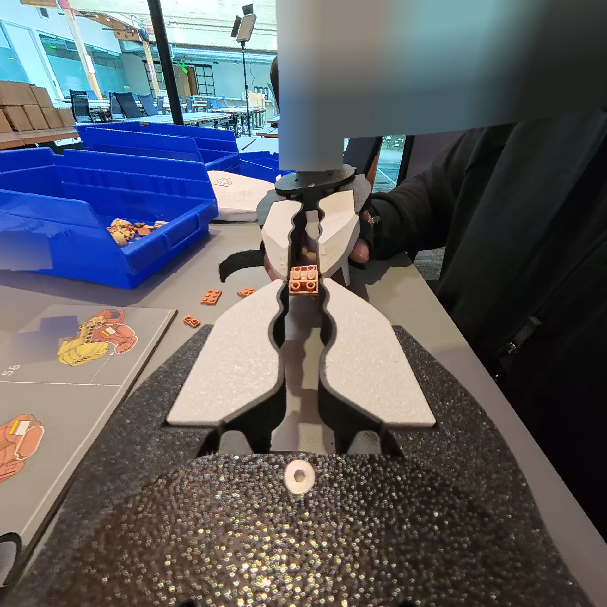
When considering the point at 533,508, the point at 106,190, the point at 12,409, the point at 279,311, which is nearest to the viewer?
the point at 533,508

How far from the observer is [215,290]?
296 mm

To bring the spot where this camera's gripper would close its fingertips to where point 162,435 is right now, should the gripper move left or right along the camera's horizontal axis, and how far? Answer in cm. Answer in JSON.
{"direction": "left", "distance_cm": 3.2}

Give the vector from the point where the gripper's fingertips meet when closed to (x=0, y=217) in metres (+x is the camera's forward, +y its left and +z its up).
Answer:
(0.112, 0.303, 0.075)

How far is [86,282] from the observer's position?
304 mm

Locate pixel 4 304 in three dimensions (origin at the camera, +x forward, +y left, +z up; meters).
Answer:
(0.264, 0.310, -0.001)

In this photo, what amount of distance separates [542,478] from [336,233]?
0.205 metres

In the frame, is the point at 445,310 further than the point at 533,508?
Yes

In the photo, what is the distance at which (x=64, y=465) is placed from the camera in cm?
15.1

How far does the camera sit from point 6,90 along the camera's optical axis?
1701 mm

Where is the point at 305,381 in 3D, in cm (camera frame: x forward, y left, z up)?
(21.1, -0.2, -6.5)

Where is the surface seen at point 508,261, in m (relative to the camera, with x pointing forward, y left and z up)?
(0.223, -0.179, 0.036)

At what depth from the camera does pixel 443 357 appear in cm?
23.9

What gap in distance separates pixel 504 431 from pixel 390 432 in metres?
0.188

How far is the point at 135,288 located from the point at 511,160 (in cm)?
41.2

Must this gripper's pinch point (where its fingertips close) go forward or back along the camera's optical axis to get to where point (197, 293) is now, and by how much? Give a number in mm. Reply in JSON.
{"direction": "forward", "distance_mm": 156}

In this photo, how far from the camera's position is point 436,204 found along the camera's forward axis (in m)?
0.363

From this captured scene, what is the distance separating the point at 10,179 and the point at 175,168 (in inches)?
9.37

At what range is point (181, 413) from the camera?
0.064 metres

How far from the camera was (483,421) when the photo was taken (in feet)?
0.207

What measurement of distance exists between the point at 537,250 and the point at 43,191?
2.179ft

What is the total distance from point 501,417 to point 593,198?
0.165 meters

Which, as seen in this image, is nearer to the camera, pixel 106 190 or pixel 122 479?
pixel 122 479

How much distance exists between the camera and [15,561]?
0.385ft

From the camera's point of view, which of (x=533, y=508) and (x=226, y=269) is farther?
(x=226, y=269)

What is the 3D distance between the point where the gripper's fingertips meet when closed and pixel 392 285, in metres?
0.225

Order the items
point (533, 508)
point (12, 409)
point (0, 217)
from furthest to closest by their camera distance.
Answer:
point (0, 217)
point (12, 409)
point (533, 508)
